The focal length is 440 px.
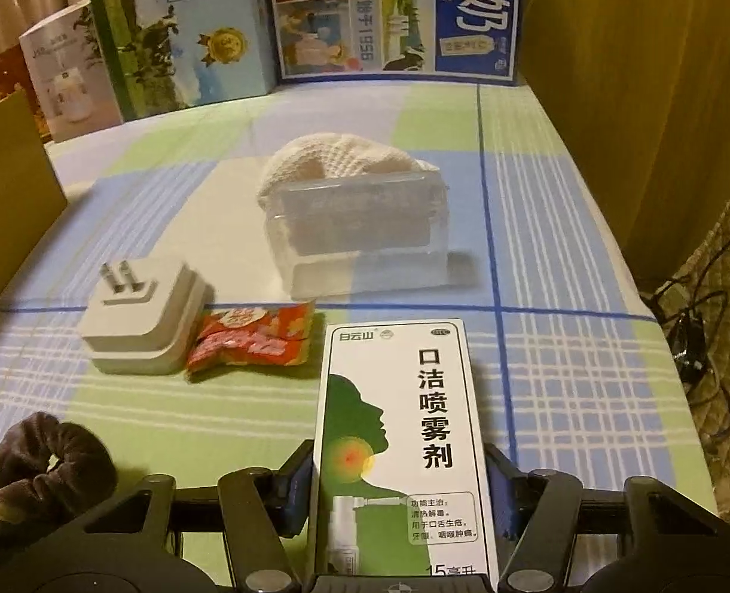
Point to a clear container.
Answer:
(358, 242)

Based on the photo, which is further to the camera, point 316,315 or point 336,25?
point 336,25

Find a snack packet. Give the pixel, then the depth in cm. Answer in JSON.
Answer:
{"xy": [247, 340], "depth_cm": 19.7}

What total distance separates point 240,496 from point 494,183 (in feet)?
0.90

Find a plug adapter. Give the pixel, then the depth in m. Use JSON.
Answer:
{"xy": [140, 323], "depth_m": 0.197}

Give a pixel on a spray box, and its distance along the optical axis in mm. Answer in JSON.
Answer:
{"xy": [403, 440], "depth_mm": 119}

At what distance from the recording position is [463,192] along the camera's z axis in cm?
29.3

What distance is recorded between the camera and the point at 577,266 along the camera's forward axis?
0.771 ft

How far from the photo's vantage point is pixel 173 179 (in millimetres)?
353

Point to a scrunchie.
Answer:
(50, 466)

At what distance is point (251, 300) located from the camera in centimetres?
23.7

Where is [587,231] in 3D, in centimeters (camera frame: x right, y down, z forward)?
(14.0, -4.4, 25.7)

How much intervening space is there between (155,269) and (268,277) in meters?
0.06

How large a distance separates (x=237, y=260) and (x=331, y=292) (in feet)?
0.23

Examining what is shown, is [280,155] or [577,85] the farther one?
[577,85]

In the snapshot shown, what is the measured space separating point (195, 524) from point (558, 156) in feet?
1.16

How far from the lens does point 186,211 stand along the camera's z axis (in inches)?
12.21

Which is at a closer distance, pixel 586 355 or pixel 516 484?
pixel 516 484

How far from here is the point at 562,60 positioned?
1.650 feet

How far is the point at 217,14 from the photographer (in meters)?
0.40

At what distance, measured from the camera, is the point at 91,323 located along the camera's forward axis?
20.2 centimetres

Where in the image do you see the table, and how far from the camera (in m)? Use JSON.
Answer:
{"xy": [549, 265], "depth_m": 0.237}

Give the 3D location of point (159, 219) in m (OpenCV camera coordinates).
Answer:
(-0.154, -0.061, 0.308)
